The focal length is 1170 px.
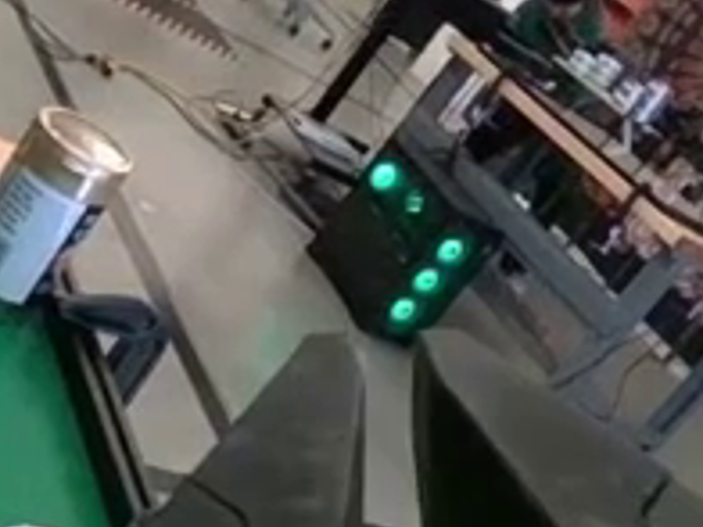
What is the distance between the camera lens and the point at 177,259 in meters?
3.292

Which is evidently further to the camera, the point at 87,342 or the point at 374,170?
the point at 374,170

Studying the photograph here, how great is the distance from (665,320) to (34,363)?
11.001ft

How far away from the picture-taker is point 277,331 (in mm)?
3322

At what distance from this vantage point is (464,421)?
86mm

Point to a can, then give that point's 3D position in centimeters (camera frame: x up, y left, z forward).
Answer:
(37, 202), at (3.3, 16.9, 61.1)

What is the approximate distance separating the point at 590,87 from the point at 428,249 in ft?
2.347

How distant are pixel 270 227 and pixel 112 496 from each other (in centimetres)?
343.9

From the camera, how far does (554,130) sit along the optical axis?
3.471 m

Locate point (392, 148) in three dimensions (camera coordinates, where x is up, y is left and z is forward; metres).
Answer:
(0.394, -0.130, 3.957)

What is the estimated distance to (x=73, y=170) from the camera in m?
0.607

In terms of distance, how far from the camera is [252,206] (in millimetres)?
4058

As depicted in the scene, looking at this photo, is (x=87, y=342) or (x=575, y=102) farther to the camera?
(x=575, y=102)

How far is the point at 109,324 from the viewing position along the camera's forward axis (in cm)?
67.5

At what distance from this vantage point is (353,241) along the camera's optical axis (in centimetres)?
393.9

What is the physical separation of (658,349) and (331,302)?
1.042 metres

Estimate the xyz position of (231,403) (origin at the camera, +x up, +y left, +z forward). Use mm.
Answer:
(-329, 293, 2788)
